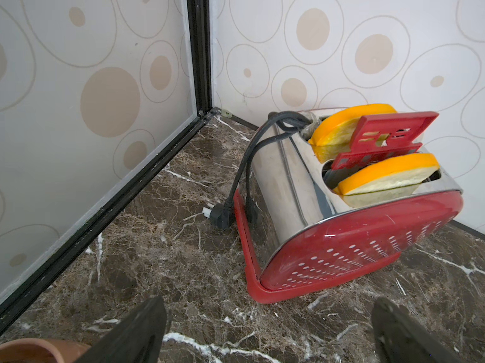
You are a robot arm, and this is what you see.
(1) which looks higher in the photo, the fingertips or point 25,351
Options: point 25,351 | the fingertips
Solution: the fingertips
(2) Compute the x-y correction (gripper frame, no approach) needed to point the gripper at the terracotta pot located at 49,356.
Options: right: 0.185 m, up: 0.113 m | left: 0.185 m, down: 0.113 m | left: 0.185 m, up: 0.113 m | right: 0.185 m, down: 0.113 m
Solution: left: 0.185 m, down: 0.113 m
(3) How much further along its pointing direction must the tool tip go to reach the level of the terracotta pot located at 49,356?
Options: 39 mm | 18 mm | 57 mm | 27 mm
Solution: 39 mm
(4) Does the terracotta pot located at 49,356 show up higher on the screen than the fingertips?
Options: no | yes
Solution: no
